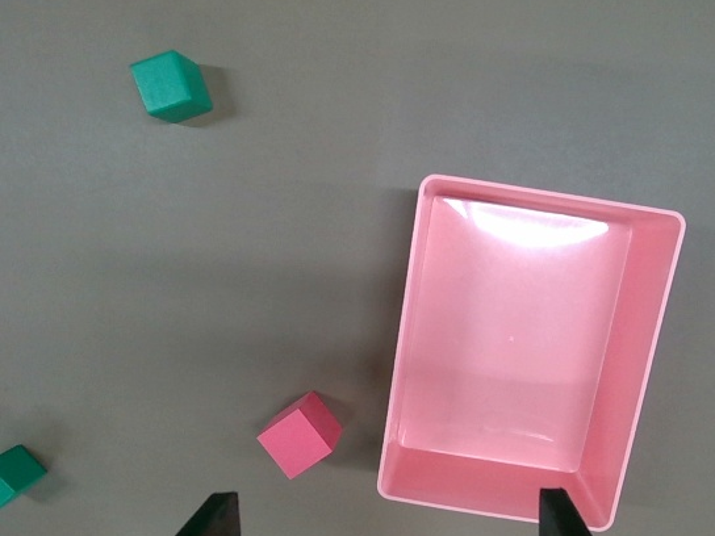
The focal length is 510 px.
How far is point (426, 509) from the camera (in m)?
0.62
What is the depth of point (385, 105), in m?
0.53
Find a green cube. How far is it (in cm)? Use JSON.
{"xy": [167, 78], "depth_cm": 49.2}
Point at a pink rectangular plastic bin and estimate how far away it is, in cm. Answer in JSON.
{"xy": [539, 288], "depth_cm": 56.0}
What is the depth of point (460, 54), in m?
0.52
